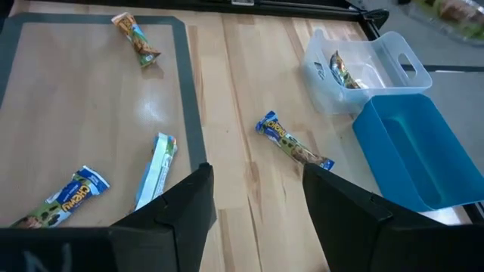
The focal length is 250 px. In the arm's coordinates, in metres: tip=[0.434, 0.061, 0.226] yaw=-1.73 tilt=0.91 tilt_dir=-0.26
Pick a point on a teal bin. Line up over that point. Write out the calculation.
Teal bin: at (426, 172)
Where the gripper would land: (225, 245)
Gap right in the picture ≈ 0.346 m
Gap up in the picture ≈ 0.121 m
Picture right, in the arm's axes = (cos(yaw), sin(yaw)) = (cos(-1.73), sin(-1.73)) = (-0.159, -0.987)
Picture up, in the arm's axes = (-sin(yaw), cos(yaw)) = (0.987, -0.159)
Move = gap right × picture right + gap up × picture up = 0.346 × (-0.159, -0.987) + 0.121 × (0.987, -0.159) = (0.064, -0.361) m
Goal = tip + move = (0.434, 0.061) + (0.064, -0.361) = (0.498, -0.300) m
Distance to move = √(0.064² + (-0.361)²) = 0.367 m
Lined up before the move (within 0.02 m)? 0.367 ≥ 0.02, so no
